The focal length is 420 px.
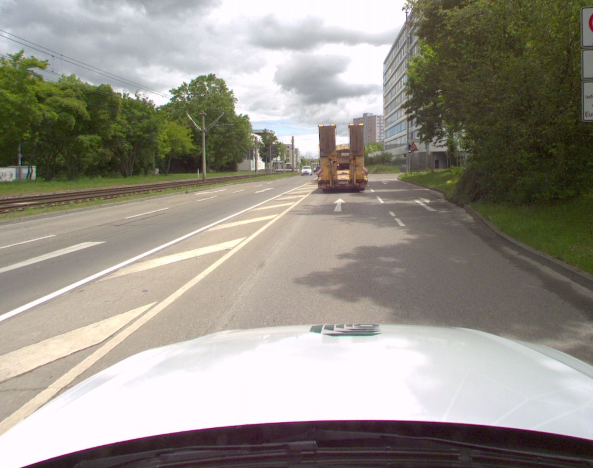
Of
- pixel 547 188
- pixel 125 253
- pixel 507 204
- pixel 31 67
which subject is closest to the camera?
pixel 125 253

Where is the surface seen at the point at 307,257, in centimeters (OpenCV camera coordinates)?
(23, 34, 704)

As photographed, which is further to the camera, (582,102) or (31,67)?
(31,67)

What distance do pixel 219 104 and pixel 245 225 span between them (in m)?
65.0

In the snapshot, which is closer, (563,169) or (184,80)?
(563,169)

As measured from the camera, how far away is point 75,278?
6.27 meters

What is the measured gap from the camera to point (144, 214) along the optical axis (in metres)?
14.1

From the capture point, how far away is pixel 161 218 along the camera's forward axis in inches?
508

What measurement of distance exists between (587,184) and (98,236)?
11453 millimetres

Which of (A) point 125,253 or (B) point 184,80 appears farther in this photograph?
(B) point 184,80

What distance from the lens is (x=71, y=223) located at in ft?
41.1

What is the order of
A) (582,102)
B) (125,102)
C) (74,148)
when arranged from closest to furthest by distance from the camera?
(582,102) < (74,148) < (125,102)

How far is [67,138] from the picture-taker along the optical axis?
33.3 metres

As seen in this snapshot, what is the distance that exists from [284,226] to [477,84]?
6250mm

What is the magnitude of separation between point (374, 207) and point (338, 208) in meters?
1.24

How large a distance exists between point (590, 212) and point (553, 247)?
10.00 ft

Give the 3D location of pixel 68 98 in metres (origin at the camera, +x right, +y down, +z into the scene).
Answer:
(-15.82, -9.52, 30.51)

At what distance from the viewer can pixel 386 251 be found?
7.42m

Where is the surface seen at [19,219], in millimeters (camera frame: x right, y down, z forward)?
(-7993, -532, 13395)

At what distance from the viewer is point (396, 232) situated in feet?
29.7

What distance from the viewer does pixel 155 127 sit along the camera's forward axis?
42.2m

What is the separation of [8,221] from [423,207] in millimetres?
12317

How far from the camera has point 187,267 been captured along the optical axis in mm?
6612
